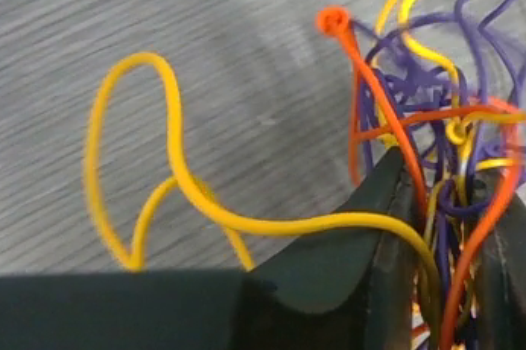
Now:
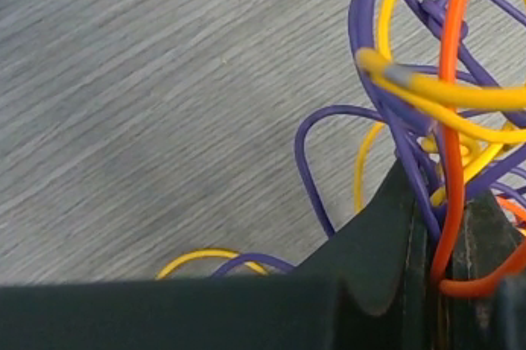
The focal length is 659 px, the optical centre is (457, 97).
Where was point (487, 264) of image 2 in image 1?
on the gripper
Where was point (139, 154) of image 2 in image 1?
out of view
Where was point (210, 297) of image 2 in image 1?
on the gripper
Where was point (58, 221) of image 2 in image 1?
out of view
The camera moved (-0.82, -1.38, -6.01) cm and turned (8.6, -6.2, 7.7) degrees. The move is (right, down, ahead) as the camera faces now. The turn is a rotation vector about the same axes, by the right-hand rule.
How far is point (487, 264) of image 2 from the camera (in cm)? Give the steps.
In image 1: it moves with the camera, so can't triangulate
Depth by eye ≈ 8.7 cm
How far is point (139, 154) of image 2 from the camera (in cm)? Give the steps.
In image 1: out of view, so can't triangulate
Depth by eye ≈ 22.4 cm
